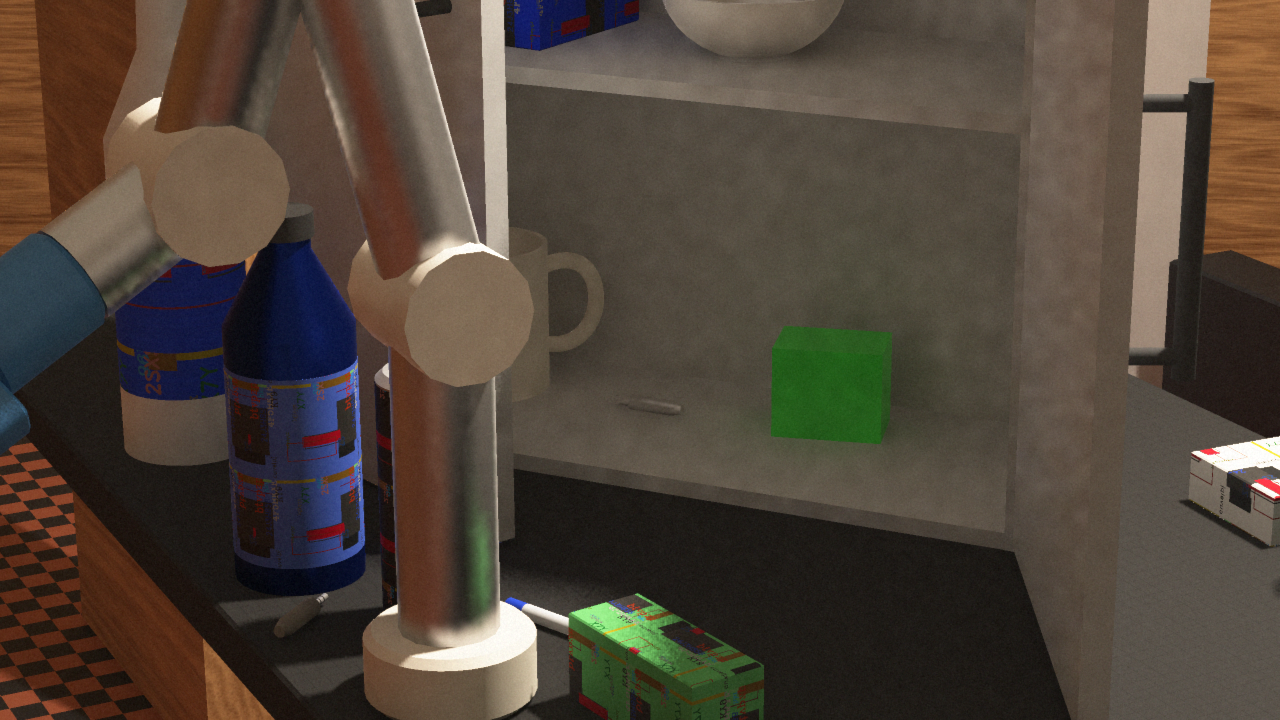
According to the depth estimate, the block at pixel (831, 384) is 1.55 m from the camera.
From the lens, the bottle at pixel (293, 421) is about 1.35 m away.
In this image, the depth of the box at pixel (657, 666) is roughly 1.20 m.
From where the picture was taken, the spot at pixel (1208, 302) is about 3.30 m away.
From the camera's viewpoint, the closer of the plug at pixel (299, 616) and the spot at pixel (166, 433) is the plug at pixel (299, 616).
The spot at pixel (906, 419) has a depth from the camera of 1.60 m.
